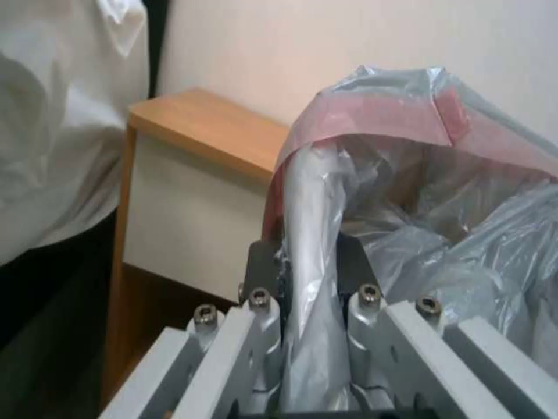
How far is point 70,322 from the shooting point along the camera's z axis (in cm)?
52.8

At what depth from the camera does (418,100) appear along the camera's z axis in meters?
0.136

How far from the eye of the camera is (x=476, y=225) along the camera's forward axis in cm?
15.7

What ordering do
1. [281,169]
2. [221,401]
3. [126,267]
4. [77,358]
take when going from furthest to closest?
[77,358], [126,267], [281,169], [221,401]

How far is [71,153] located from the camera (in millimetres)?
337

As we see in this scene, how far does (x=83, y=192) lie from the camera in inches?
14.95

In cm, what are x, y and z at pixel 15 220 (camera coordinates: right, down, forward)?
(-24.7, 0.5, 26.2)

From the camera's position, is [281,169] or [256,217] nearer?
[281,169]

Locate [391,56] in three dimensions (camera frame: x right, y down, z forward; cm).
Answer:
(24.7, -25.7, 61.3)

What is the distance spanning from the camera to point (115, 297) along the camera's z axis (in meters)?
0.411

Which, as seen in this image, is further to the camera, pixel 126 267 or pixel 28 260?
pixel 126 267

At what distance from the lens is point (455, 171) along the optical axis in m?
0.148

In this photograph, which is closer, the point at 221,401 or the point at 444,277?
the point at 221,401

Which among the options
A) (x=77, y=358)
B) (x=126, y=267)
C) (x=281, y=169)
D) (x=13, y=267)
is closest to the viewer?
(x=281, y=169)

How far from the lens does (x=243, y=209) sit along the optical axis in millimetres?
382

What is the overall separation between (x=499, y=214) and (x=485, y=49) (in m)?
0.628

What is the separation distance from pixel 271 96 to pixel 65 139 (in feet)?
1.342

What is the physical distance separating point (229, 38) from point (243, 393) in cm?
61.2

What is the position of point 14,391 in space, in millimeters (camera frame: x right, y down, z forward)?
(-425, 215, 452)

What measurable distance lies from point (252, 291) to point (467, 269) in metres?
0.121

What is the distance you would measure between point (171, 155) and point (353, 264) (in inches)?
11.96

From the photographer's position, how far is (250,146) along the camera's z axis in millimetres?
404

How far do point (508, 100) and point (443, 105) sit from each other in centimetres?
70.0
